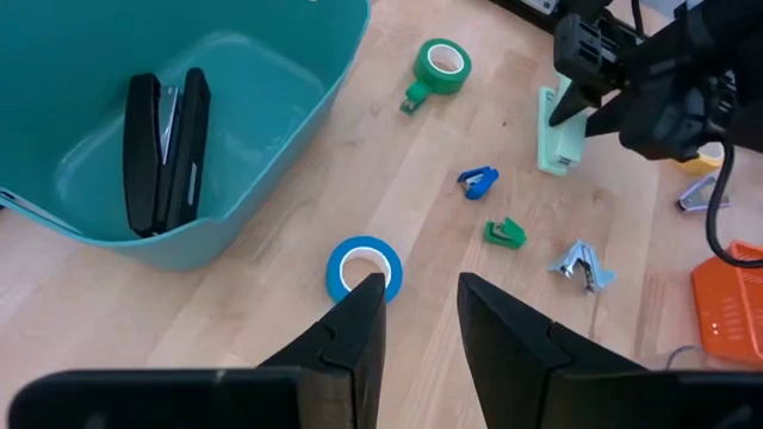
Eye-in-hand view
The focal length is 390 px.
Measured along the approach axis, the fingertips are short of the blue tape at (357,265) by 200 mm.
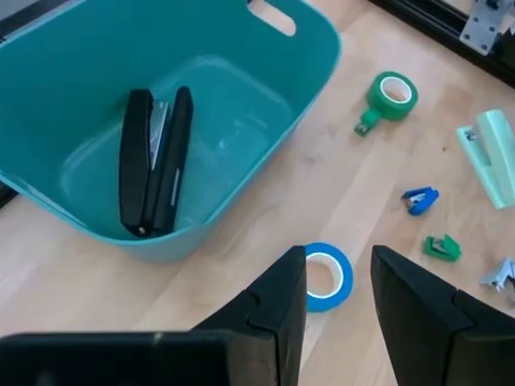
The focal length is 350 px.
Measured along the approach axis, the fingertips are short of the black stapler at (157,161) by 218 mm.
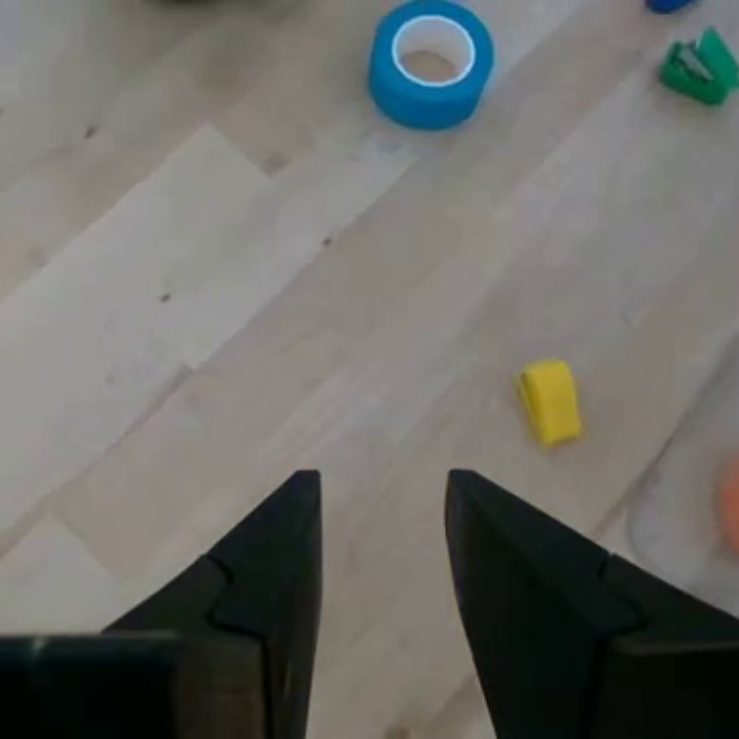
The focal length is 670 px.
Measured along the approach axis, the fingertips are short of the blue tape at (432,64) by 292 mm.
